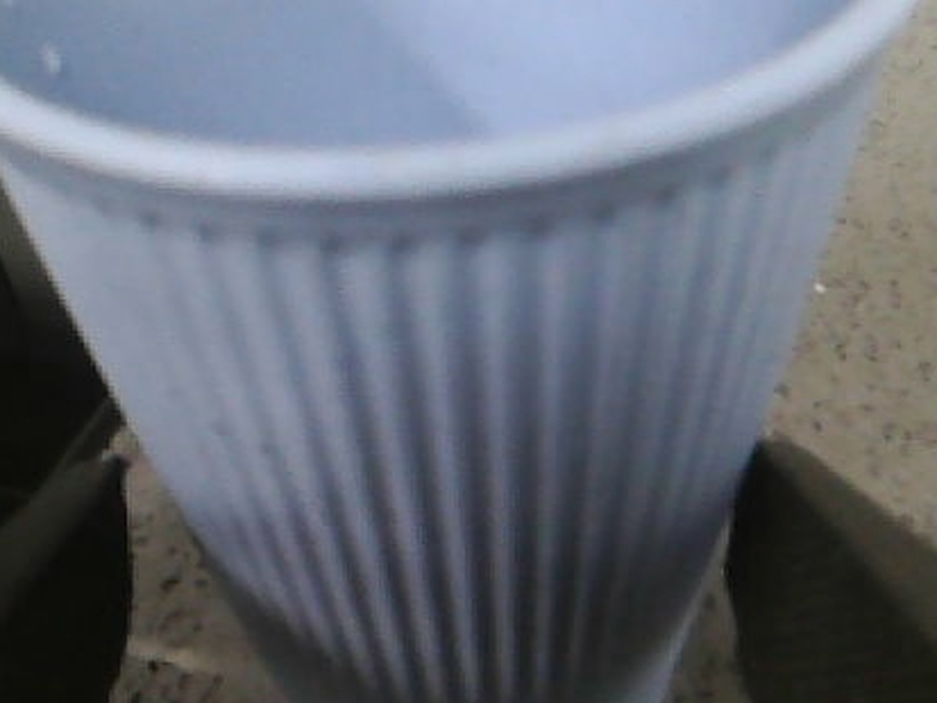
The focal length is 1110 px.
Along its own axes, the gripper should go toward the light blue ribbed cup seen at x=416, y=105 by 0.3 cm to the left and 3.7 cm up.
The axial distance from the jaws to the light blue ribbed cup seen at x=416, y=105 is 3.8 cm.
